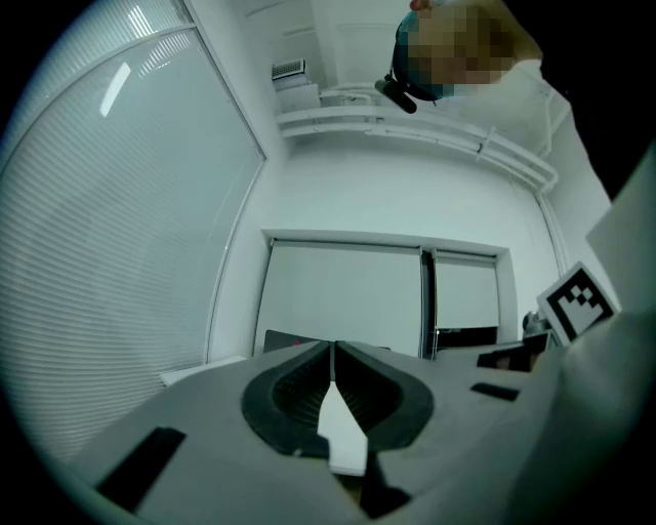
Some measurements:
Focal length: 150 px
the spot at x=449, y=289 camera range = 100.7 cm
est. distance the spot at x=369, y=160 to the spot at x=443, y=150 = 93.1 cm
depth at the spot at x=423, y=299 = 100.2 cm
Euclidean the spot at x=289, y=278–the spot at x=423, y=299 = 101.8 cm
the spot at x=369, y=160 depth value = 130.1 cm
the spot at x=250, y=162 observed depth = 98.3 cm
